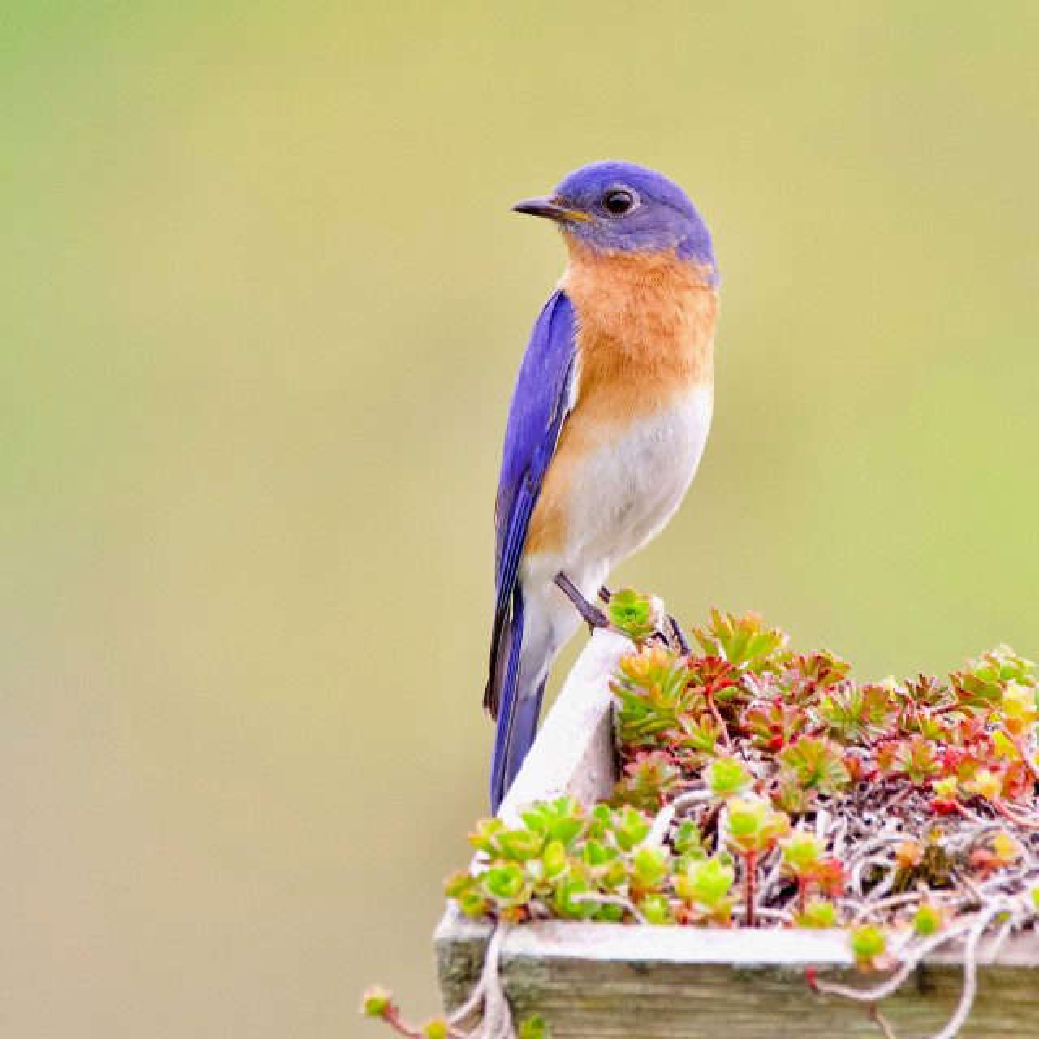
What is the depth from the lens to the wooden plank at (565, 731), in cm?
478.7
